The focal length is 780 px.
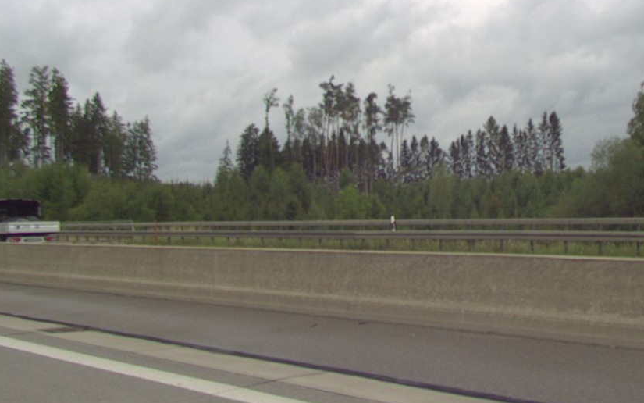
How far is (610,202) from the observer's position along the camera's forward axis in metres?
47.7

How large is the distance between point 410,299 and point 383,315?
0.44 meters

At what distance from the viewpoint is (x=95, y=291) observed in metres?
15.4

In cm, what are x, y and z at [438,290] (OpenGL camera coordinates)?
(145, -106, -950)

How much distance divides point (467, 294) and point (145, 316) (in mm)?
7137

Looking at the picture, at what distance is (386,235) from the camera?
30919 millimetres

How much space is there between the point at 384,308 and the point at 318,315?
122cm

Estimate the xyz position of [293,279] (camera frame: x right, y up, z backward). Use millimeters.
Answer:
(-400, -1108, -11488)

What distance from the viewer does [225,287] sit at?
12.5 meters

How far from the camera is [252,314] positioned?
38.5 feet

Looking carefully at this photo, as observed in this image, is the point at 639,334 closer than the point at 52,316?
Yes

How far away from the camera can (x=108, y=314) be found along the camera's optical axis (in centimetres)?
1238

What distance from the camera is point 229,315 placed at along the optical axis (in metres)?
11.8

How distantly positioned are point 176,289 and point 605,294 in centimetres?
776

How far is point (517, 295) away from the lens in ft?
28.5

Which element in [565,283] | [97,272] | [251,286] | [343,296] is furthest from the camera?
[97,272]

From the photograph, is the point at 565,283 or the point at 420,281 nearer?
the point at 565,283

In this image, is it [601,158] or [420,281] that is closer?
[420,281]

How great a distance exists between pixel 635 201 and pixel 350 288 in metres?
40.6

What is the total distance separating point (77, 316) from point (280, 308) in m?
3.22

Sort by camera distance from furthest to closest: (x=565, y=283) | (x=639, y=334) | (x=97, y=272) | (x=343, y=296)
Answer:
(x=97, y=272) > (x=343, y=296) > (x=565, y=283) > (x=639, y=334)

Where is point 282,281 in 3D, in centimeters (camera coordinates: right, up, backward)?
(-56, -115, -1159)

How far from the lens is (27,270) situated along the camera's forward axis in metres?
17.8
